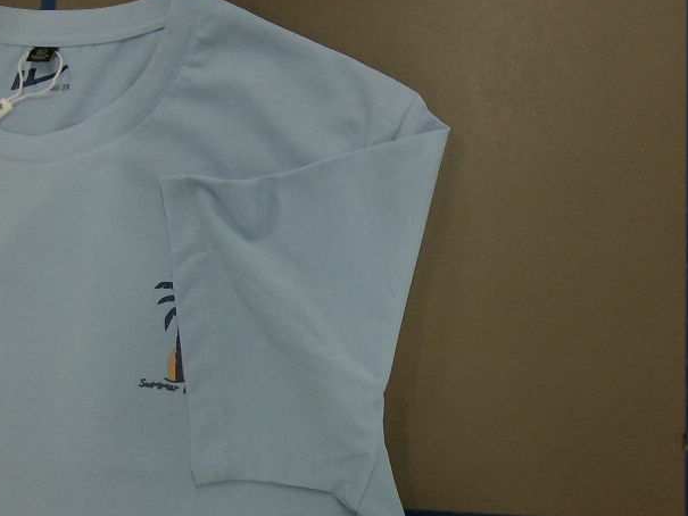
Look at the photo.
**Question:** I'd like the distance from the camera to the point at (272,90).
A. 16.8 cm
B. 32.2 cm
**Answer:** B

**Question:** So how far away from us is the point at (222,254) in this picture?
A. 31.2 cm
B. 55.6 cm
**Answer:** A

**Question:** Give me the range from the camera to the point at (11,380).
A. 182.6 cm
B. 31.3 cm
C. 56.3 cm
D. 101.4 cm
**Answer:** B

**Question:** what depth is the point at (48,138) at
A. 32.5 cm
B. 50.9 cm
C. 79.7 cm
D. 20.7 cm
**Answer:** A

